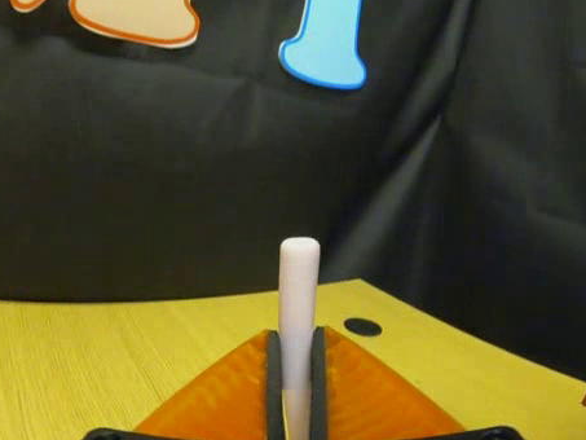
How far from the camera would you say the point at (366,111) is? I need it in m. 0.638
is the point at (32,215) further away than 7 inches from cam yep
